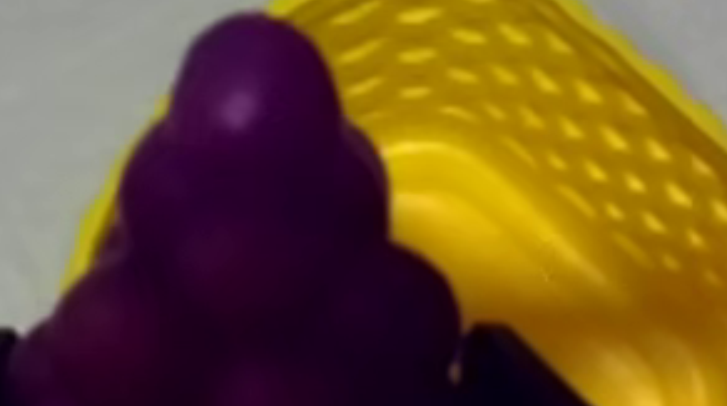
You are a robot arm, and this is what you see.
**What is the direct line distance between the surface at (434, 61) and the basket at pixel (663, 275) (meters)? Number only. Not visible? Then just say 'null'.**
0.11

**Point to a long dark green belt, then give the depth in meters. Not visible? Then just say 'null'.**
null

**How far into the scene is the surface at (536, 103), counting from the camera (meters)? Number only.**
0.32

